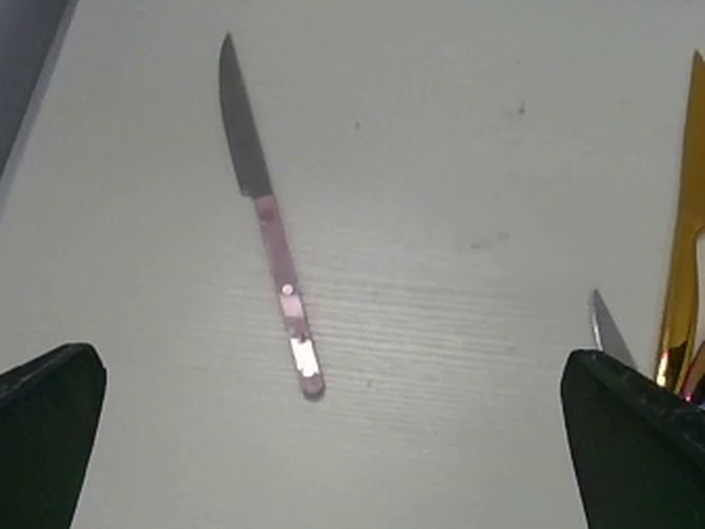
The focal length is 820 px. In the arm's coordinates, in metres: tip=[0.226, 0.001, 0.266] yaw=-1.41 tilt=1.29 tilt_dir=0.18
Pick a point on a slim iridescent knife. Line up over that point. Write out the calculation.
Slim iridescent knife: pixel (237, 116)
Spot straight below the gripper: (383, 524)
Error right in the picture ≈ -0.085 m
Error up in the picture ≈ 0.231 m
Picture right, in the arm's axes = (cos(yaw), sin(yaw)) = (cos(-1.41), sin(-1.41)) = (0.160, -0.987)
Picture up, in the arm's axes = (-sin(yaw), cos(yaw)) = (0.987, 0.160)
Move = error right · picture right + error up · picture up = -0.085 · (0.160, -0.987) + 0.231 · (0.987, 0.160) = (0.214, 0.121) m
Target = tip + move = (0.226, 0.001) + (0.214, 0.121) = (0.440, 0.122) m
Distance to move = √(0.214² + 0.121²) = 0.246 m
Lined up before the move (within 0.02 m)? 0.246 ≥ 0.02, so no
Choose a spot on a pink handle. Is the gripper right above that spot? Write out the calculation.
Pink handle: pixel (270, 220)
Spot straight below the gripper: (383, 524)
Error right in the picture ≈ -0.061 m
Error up in the picture ≈ 0.162 m
Picture right, in the arm's axes = (cos(yaw), sin(yaw)) = (cos(-1.41), sin(-1.41)) = (0.160, -0.987)
Picture up, in the arm's axes = (-sin(yaw), cos(yaw)) = (0.987, 0.160)
Move = error right · picture right + error up · picture up = -0.061 · (0.160, -0.987) + 0.162 · (0.987, 0.160) = (0.150, 0.086) m
Target = tip + move = (0.226, 0.001) + (0.150, 0.086) = (0.376, 0.087) m
Distance to move = √(0.150² + 0.086²) = 0.173 m
Lined up (within 0.02 m)? 0.173 ≥ 0.02, so no
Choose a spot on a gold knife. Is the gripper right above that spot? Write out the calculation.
Gold knife: pixel (701, 126)
Spot straight below the gripper: (383, 524)
Error right in the picture ≈ 0.180 m
Error up in the picture ≈ 0.215 m
Picture right, in the arm's axes = (cos(yaw), sin(yaw)) = (cos(-1.41), sin(-1.41)) = (0.160, -0.987)
Picture up, in the arm's axes = (-sin(yaw), cos(yaw)) = (0.987, 0.160)
Move = error right · picture right + error up · picture up = 0.180 · (0.160, -0.987) + 0.215 · (0.987, 0.160) = (0.241, -0.143) m
Target = tip + move = (0.226, 0.001) + (0.241, -0.143) = (0.467, -0.142) m
Distance to move = √(0.241² + (-0.143)²) = 0.280 m
Lined up (within 0.02 m)? 0.280 ≥ 0.02, so no
